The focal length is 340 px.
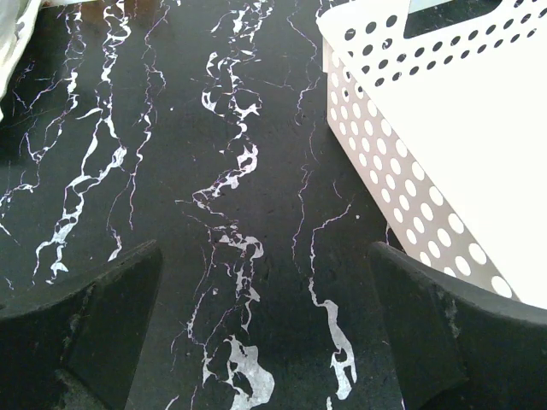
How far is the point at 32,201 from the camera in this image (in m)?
0.257

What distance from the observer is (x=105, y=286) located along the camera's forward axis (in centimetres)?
9.9

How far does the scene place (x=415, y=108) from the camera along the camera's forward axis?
10.28 inches

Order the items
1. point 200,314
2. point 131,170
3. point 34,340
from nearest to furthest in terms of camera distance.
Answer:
point 34,340
point 200,314
point 131,170

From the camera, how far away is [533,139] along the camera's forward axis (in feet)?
0.786

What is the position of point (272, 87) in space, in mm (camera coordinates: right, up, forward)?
(5, 106, 293)

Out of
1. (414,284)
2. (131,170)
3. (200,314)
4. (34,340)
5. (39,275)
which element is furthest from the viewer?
(131,170)

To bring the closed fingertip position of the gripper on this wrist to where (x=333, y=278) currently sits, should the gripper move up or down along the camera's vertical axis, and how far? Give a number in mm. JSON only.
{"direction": "down", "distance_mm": 25}

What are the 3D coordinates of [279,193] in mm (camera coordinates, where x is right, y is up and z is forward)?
(9, 10, 240)

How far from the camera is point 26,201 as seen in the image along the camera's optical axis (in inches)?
10.12

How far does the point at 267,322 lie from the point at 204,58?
0.825ft

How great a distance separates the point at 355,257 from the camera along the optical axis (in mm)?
212

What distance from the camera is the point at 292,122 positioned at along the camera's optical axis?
27.1 centimetres

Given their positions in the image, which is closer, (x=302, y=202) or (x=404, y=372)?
(x=404, y=372)

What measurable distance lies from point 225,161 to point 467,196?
0.173 metres

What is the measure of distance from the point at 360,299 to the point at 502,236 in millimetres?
100

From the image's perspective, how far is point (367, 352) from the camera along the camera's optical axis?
7.30 inches

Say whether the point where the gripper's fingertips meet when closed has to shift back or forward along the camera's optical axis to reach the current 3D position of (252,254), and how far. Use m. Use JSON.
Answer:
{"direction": "forward", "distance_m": 0.070}

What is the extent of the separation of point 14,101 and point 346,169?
316 millimetres

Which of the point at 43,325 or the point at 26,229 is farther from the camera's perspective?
the point at 26,229

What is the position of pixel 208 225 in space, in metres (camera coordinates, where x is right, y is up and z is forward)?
(-0.041, -0.012, 0.233)

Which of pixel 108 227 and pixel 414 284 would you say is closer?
pixel 414 284

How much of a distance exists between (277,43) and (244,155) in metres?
0.136

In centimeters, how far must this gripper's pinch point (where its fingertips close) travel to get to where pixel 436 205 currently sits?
7.9

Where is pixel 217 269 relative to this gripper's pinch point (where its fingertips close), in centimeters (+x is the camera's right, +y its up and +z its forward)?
(-3.1, -2.1, 6.8)

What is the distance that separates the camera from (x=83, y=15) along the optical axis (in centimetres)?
37.6

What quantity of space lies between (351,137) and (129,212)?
166mm
